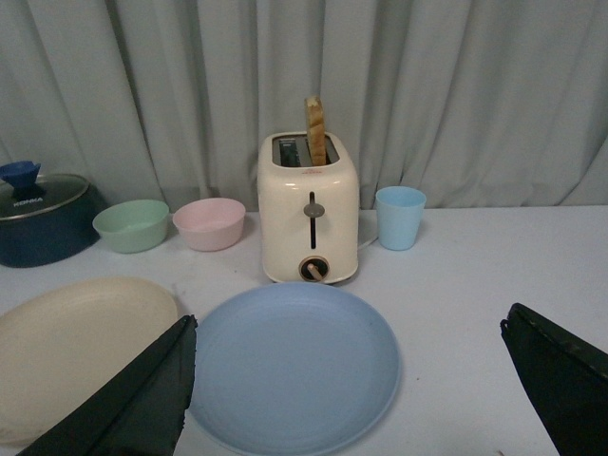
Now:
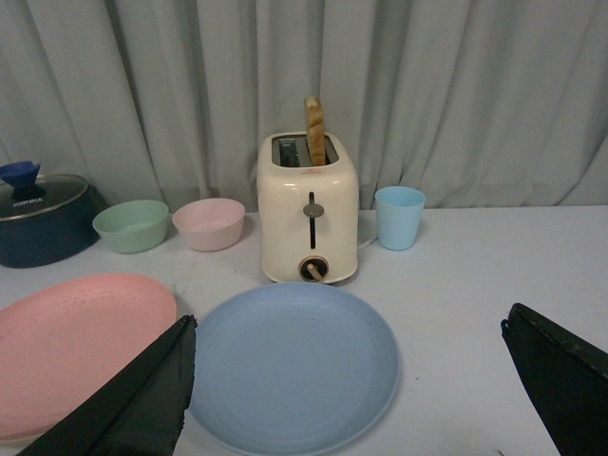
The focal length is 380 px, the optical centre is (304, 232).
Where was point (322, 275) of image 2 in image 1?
[322, 275]
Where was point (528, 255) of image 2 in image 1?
[529, 255]
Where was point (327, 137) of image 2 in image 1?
[327, 137]
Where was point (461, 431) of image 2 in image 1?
[461, 432]
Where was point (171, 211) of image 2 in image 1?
[171, 211]
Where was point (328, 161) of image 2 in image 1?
[328, 160]
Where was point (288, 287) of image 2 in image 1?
[288, 287]
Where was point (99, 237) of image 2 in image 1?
[99, 236]
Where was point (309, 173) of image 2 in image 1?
[309, 173]
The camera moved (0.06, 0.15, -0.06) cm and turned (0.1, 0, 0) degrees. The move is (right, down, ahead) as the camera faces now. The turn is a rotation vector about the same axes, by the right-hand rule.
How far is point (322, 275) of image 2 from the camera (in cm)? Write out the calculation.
Match in image 1: (322, 275)
Lens distortion: small
Corrected for the turn = (322, 275) rotated by (-0.1, 0, 0) degrees = (322, 276)
Disparity in y = 276 − 275 = 1 px, too small to triangulate
Depth ≈ 49.9 cm
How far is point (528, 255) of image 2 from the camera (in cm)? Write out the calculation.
Match in image 1: (529, 255)
Lens distortion: small
Corrected for the turn = (529, 255) rotated by (-0.1, 0, 0) degrees = (529, 256)
Disparity in x = 529 − 528 = 1 px, too small to triangulate
Depth ≈ 59.5 cm
